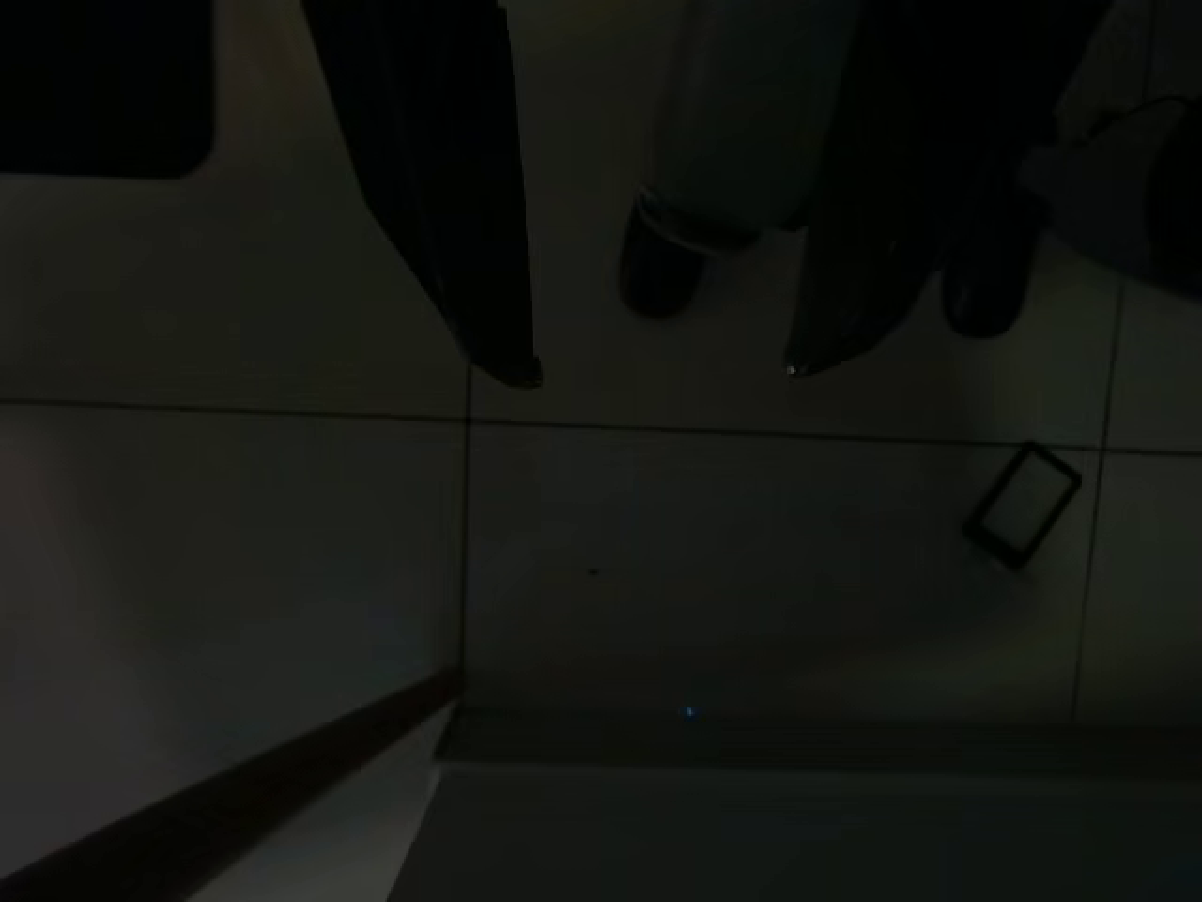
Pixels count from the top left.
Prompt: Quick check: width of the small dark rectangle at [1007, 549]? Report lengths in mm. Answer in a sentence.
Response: The width of the small dark rectangle at [1007, 549] is 68 millimetres.

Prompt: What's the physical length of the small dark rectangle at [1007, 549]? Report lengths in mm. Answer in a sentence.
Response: In the real world, the longest dimension of the small dark rectangle at [1007, 549] is about 107 millimetres.

